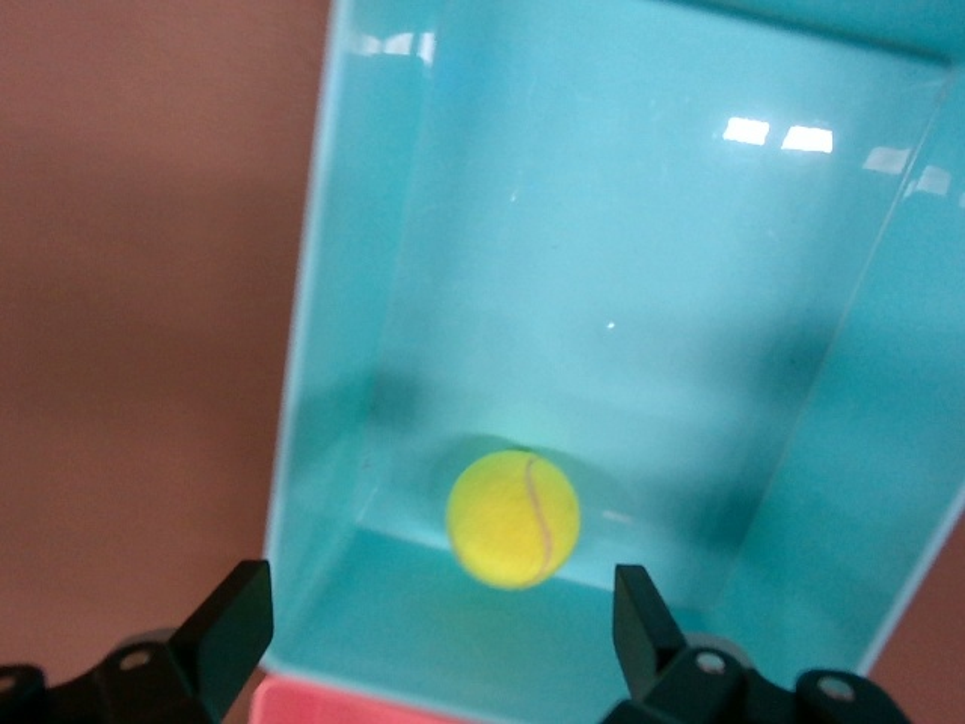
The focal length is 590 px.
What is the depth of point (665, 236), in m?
0.275
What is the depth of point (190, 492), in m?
0.335
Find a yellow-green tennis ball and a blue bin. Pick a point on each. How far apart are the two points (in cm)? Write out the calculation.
Yellow-green tennis ball: pixel (514, 506), depth ~ 27.0 cm
Blue bin: pixel (641, 242), depth ~ 27.6 cm
Gap across the image ~ 13.7 cm
Depth gap = 27.6 - 27.0 = 0.6 cm
Distance = sqrt(gap across the image**2 + depth gap**2) = sqrt(13.7**2 + 0.6**2) = 13.7 cm
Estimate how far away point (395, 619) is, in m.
0.287
